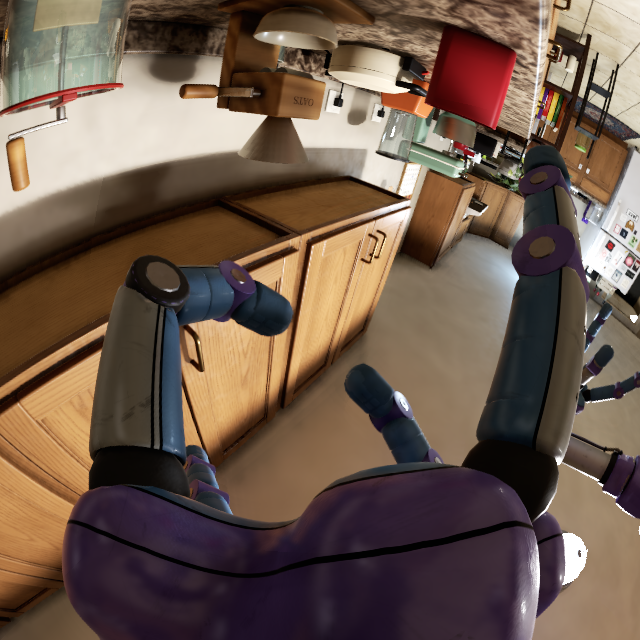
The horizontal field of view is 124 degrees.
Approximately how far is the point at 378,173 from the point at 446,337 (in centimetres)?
102.7

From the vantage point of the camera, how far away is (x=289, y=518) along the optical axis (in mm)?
819

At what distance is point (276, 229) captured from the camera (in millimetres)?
648

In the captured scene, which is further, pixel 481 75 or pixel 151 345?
pixel 481 75

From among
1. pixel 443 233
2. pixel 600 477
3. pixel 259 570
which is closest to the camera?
pixel 259 570

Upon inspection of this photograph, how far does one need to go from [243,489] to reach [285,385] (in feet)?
1.30

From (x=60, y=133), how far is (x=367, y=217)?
821 millimetres

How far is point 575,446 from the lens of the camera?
0.35 metres

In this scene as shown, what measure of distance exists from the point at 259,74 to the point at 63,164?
0.41 m

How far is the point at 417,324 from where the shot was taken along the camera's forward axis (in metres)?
1.73

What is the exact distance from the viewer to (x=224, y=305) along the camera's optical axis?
0.366 feet

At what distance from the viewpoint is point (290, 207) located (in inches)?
31.53

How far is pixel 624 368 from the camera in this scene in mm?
1904

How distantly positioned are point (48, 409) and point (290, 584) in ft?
1.53

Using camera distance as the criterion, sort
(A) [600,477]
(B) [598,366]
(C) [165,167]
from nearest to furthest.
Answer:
(B) [598,366] → (A) [600,477] → (C) [165,167]

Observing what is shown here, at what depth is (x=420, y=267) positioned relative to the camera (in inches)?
91.35

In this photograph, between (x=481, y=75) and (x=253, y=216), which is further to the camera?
(x=253, y=216)

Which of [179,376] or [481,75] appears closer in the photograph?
[179,376]

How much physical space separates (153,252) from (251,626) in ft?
2.03

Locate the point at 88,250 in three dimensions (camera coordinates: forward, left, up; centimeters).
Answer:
(48.9, 49.7, 14.9)

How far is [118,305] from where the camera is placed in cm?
7.1

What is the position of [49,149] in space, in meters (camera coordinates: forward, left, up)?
(0.315, 0.496, 0.313)

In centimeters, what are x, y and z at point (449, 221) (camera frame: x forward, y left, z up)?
(205.6, -100.1, 76.1)
